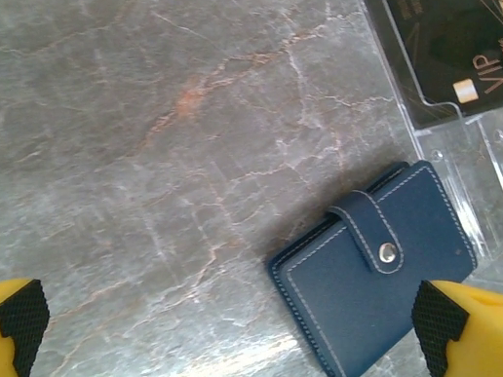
required lateral move for the navy card holder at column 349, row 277 = right
gripper-frame vertical shift to the dark card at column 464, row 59 (metres; use signs: + is down) = -0.03
the dark card sideways distance from gripper (metres; use signs: + is right) = +0.12
fingertip approach offset of the navy card holder (metres) = 0.07
